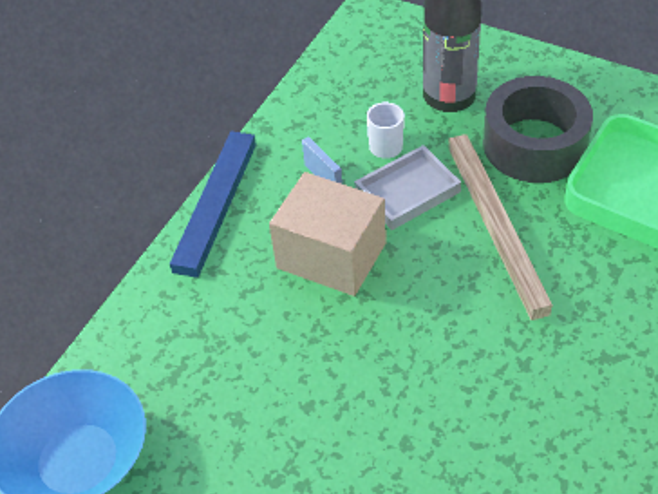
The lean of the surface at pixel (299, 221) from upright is 89°.
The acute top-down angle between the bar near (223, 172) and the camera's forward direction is 19°.
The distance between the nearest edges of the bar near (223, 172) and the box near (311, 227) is 6.9 cm.
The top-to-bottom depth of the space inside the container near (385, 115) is 4.3 cm.
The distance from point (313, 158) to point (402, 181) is 9.3 cm.
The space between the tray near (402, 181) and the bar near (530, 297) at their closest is 0.8 cm.
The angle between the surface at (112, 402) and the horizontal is 51°.
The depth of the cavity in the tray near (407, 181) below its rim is 1.1 cm.
